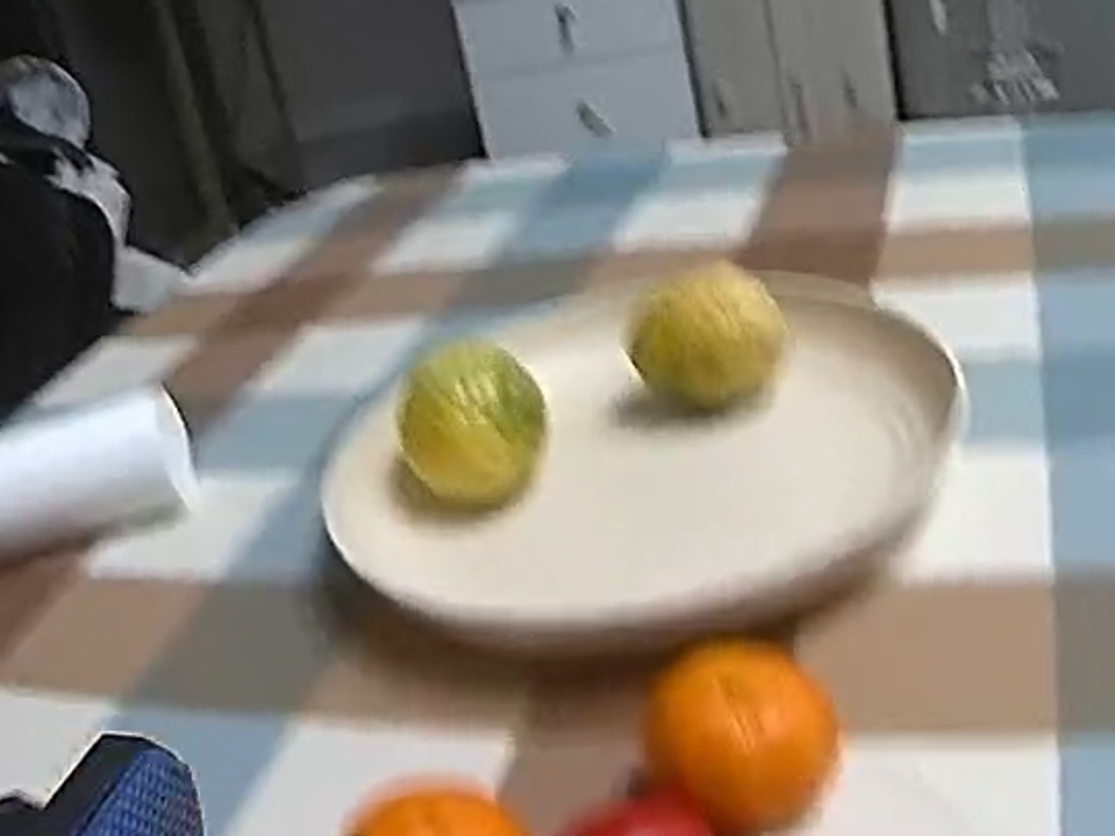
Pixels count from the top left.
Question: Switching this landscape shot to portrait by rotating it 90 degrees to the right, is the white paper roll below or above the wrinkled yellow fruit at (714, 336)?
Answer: above

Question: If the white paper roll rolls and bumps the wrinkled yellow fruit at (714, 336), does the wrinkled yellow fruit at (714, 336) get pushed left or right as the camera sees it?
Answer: right

